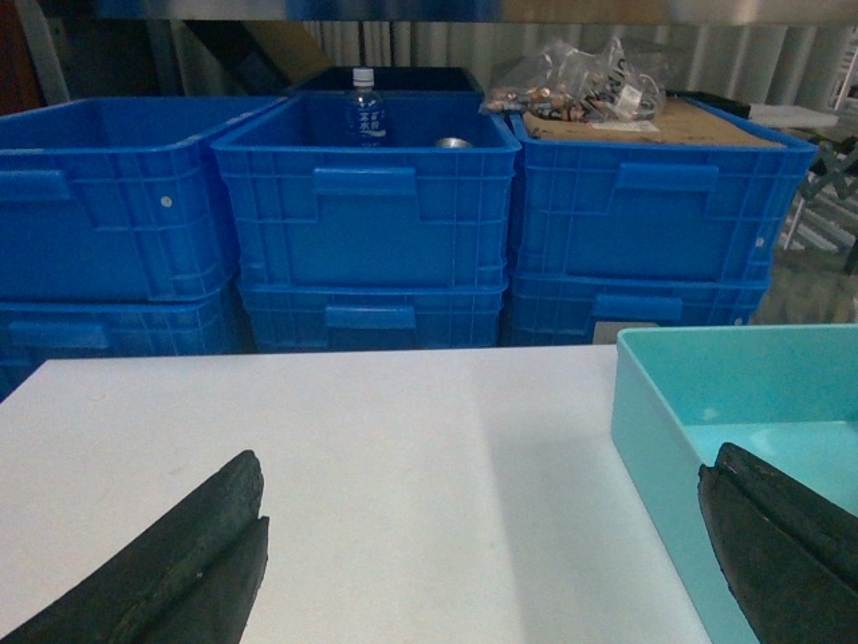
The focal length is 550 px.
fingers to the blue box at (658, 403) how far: 11.6 inches
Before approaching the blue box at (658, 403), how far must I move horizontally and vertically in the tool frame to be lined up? 5.4 inches right / 6.0 inches down
